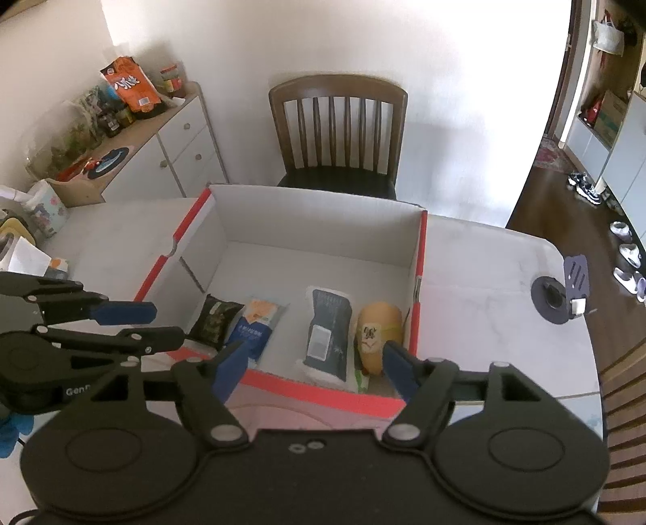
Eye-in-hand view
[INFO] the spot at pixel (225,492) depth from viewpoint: 0.040m
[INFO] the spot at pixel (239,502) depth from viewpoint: 0.038m
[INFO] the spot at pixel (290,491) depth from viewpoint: 0.041m
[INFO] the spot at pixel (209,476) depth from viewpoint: 0.043m
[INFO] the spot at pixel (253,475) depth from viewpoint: 0.044m
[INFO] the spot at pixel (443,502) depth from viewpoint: 0.037m
